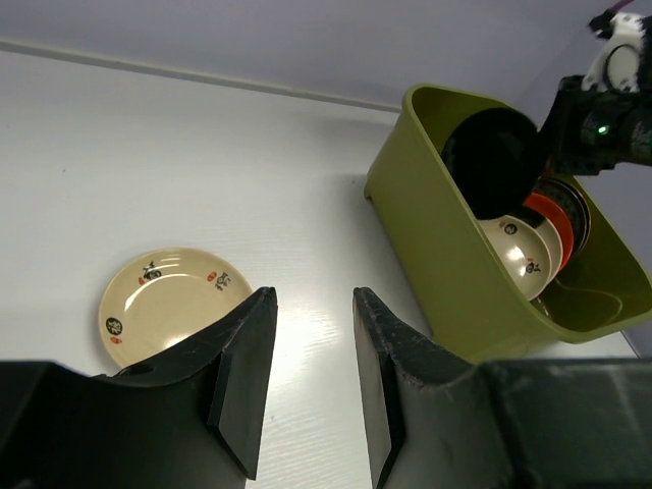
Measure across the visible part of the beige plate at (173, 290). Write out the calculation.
Real size ≈ 13.8 cm
Opposite edges: (99, 332), (226, 262)
Apparent size = √((226 - 99)² + (332 - 262)²) = 145 px
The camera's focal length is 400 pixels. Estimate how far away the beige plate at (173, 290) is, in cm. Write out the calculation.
Depth = focal length × real size / apparent size = 400 × 13.8 / 145 = 38.1 cm
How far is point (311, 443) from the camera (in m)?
0.384
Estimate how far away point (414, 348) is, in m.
0.086
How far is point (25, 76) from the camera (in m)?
0.483
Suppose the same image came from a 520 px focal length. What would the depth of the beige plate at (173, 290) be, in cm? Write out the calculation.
Depth = focal length × real size / apparent size = 520 × 13.8 / 145 = 49.5 cm
